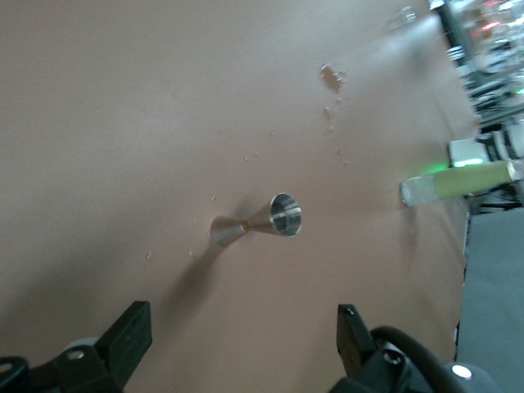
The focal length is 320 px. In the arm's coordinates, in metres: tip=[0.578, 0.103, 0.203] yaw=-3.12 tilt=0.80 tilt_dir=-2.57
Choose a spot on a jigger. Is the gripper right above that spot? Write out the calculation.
Jigger: at (279, 219)
Where the gripper would land: (117, 311)
Gap right in the picture ≈ 0.125 m
Gap up in the picture ≈ 0.093 m
Picture right, in the arm's axes = (cos(yaw), sin(yaw)) = (cos(-3.12), sin(-3.12)) = (-1.000, -0.022)
Picture up, in the arm's axes = (-sin(yaw), cos(yaw)) = (0.022, -1.000)
Move = gap right × picture right + gap up × picture up = 0.125 × (-1.000, -0.022) + 0.093 × (0.022, -1.000) = (-0.123, -0.096) m
Goal = tip + move = (0.578, 0.103) + (-0.123, -0.096) = (0.455, 0.007) m
Length of the move = √((-0.123)² + (-0.096)²) = 0.156 m
Lined up (within 0.02 m)? 0.156 ≥ 0.02, so no
